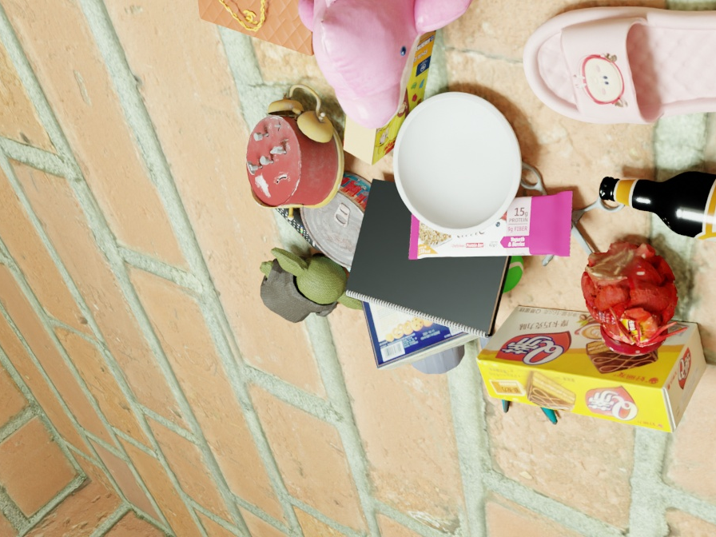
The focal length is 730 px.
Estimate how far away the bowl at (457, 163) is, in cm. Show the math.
Endpoints: (457, 91), (457, 235)
Real size ≈ 15.4 cm
Size in the image = 235 − 91 = 144 px
Depth = focal length × real size ÷ size in the image = 730 × 15.4 ÷ 144 = 78.1 cm
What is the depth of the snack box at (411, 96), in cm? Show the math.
Endpoints: (432, 49), (343, 147)
Real size ≈ 13.9 cm
Size in the image = √((432 − 343)² + (147 − 49)²) = 132 px
Depth = focal length × real size ÷ size in the image = 730 × 13.9 ÷ 132 = 76.9 cm
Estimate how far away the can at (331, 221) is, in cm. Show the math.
Endpoints: (354, 173), (333, 261)
Real size ≈ 12.0 cm
Size in the image = √((354 − 333)² + (261 − 173)²) = 90 px
Depth = focal length × real size ÷ size in the image = 730 × 12.0 ÷ 90 = 97.3 cm
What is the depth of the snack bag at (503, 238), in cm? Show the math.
Endpoints: (410, 227), (571, 223)
Real size ≈ 17.7 cm
Size in the image = √((571 − 410)² + (227 − 223)²) = 161 px
Depth = focal length × real size ÷ size in the image = 730 × 17.7 ÷ 161 = 80.3 cm
